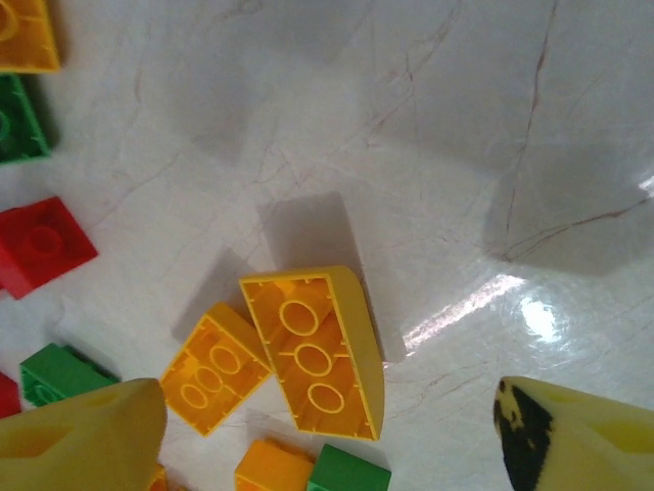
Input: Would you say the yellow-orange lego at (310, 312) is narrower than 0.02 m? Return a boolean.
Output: false
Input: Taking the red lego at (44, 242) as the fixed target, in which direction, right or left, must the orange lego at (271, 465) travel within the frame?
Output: left
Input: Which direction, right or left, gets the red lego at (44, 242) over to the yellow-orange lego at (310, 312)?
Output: right
